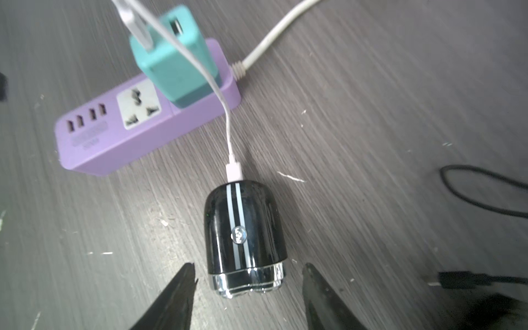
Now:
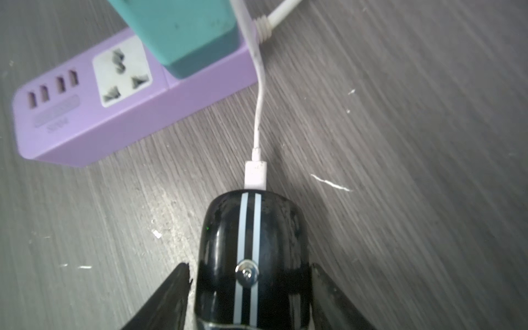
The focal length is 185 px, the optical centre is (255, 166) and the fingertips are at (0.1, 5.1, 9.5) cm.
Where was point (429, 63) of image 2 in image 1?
[355, 90]
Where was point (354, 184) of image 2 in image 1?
[307, 177]
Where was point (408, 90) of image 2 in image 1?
[341, 109]
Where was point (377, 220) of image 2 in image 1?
[323, 201]
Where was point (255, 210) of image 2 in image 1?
[236, 193]
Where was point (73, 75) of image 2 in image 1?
[102, 107]
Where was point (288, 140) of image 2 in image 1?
[261, 148]
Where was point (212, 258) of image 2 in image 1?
[213, 232]
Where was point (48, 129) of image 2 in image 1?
[84, 147]
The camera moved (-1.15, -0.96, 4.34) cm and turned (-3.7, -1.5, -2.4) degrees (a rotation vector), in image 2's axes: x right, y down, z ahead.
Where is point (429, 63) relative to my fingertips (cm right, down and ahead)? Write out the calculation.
In image 1: (355, 90)
Lens distortion: small
With the camera's turn undone = (355, 90) rotated by (3.7, 1.5, 2.4) degrees = (368, 79)
Disparity in x = 368 − 429 = -61 px
Pixels from centre = 368 − 255 = 113 px
Depth = (focal length × move right − pixels from centre × move ahead) ÷ disparity = (185 × (-1.15) − 113 × 4.34) ÷ (-61) = (-212.75 − 490.42) ÷ (-61) = -703.17 ÷ (-61) = 11.5 cm
Right of the camera ≈ 10.9 cm
Down from the camera ≈ -6.0 cm
Offset = (right, down, depth) − fingertips = (10.9, -6.0, 11.5) − (0.1, 5.1, 9.5) = (10.8, -11.1, 2.0) cm
Would closing now pinch that exact spot? no
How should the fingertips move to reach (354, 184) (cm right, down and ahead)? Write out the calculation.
In image 1: (307, 177)
Lens distortion: small
With the camera's turn undone = (307, 177) rotated by (3.7, 1.5, 2.4) degrees = (312, 167)
Disparity in x = 312 − 354 = -42 px
Pixels from centre = 312 − 255 = 57 px
Depth = (focal length × move right − pixels from centre × move ahead) ÷ disparity = (185 × (-1.15) − 57 × 4.34) ÷ (-42) = (-212.75 − 247.38) ÷ (-42) = -460.13 ÷ (-42) = 11.0 cm
Right of the camera = (x − centre x) × depth ÷ focal length = (354 − 255) × 11.0 ÷ 185 = 5.9 cm
Down from the camera = (y − centre y) × depth ÷ focal length = (184 − 166) × 11.0 ÷ 185 = 1.1 cm
Offset = (right, down, depth) − fingertips = (5.9, 1.1, 11.0) − (0.1, 5.1, 9.5) = (5.8, -4.0, 1.5) cm
Would closing now pinch that exact spot? no
